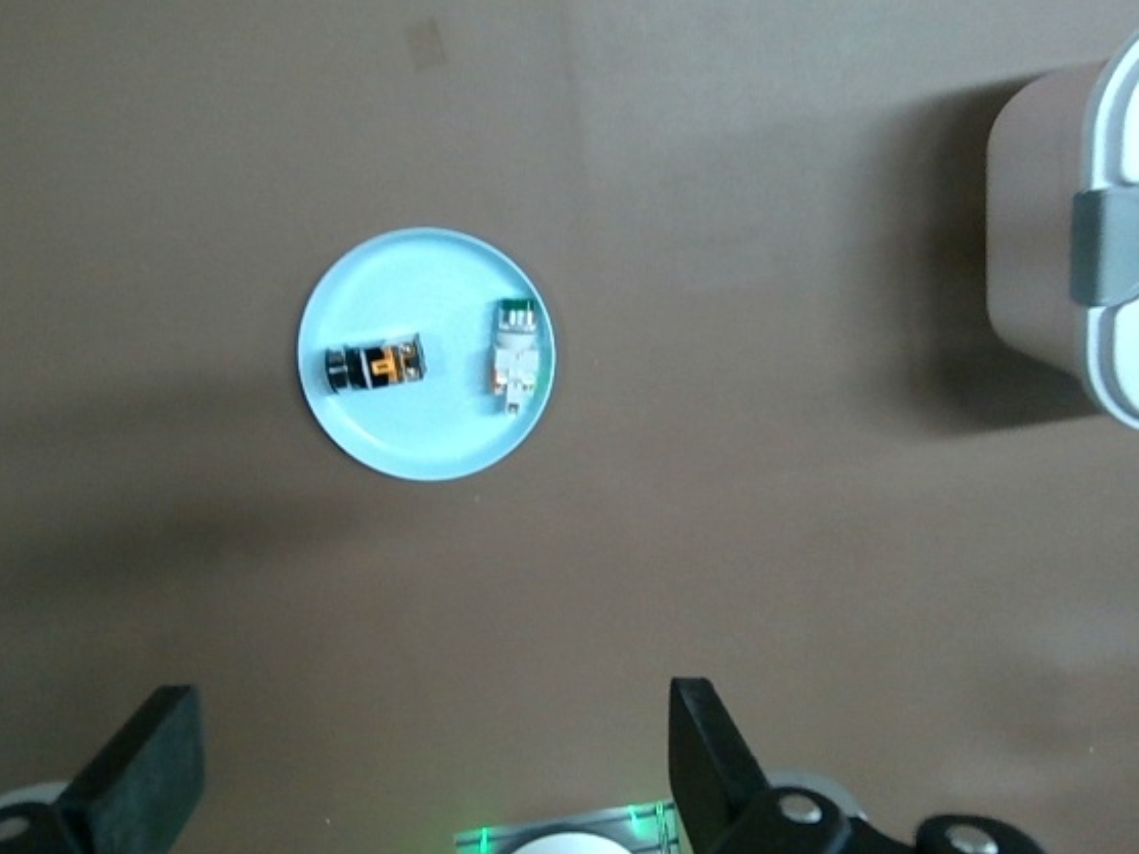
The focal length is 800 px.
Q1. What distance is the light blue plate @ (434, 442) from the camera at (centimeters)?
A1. 60.3 cm

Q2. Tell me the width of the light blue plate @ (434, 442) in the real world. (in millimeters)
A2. 187 mm

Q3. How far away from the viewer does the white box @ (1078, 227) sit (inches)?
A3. 17.2 in

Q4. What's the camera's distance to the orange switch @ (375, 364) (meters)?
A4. 0.555 m

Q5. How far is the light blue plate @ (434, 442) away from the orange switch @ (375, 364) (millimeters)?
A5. 84 mm

